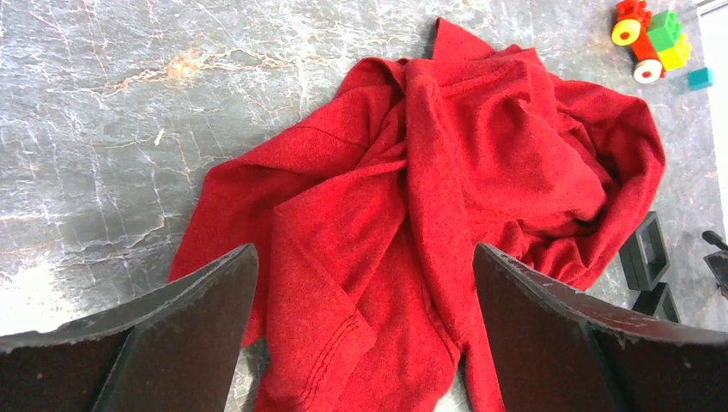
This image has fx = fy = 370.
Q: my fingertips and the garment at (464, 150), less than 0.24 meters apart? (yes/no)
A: Yes.
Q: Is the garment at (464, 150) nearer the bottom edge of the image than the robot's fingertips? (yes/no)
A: No.
